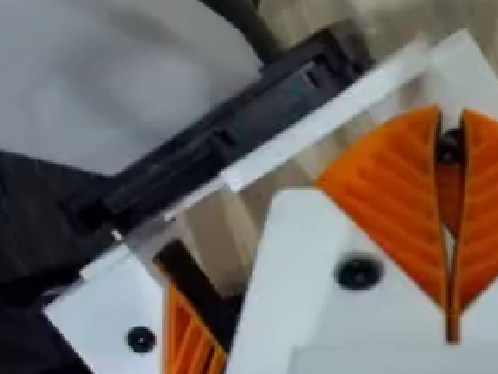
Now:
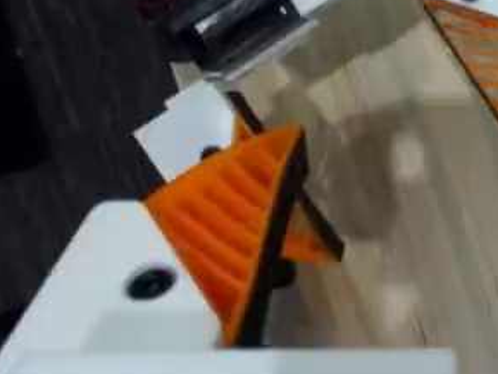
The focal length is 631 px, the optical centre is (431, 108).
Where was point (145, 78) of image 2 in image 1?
hidden
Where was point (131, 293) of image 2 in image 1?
on the gripper
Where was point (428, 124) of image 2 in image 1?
hidden
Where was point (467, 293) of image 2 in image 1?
hidden
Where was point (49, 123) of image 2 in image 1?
hidden
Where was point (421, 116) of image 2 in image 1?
hidden
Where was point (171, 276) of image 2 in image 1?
on the gripper
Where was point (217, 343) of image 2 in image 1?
on the gripper
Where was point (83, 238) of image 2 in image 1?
on the gripper
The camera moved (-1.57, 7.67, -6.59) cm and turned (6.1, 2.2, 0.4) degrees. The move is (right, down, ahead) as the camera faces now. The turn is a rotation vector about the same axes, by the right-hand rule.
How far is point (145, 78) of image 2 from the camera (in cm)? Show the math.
In image 1: hidden, so can't triangulate
Depth by eye ~ 131.9 cm
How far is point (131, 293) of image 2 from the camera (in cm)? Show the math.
In image 1: it moves with the camera, so can't triangulate
Depth by eye ~ 11.4 cm
